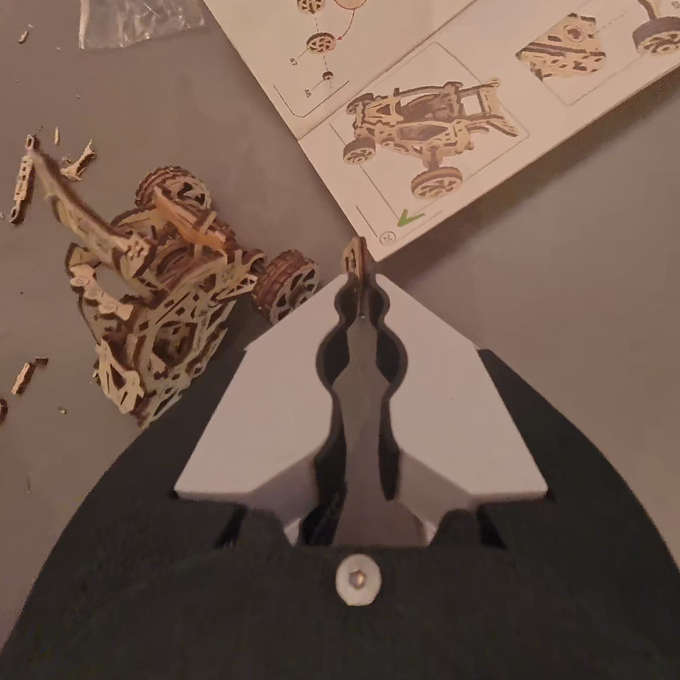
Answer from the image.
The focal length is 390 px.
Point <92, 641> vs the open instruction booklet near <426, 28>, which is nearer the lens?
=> point <92, 641>
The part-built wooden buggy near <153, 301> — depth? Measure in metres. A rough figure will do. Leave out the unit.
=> 0.14
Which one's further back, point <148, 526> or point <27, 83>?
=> point <27, 83>
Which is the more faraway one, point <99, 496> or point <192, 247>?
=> point <192, 247>
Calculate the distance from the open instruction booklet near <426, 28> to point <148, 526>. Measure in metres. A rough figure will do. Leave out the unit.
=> 0.20
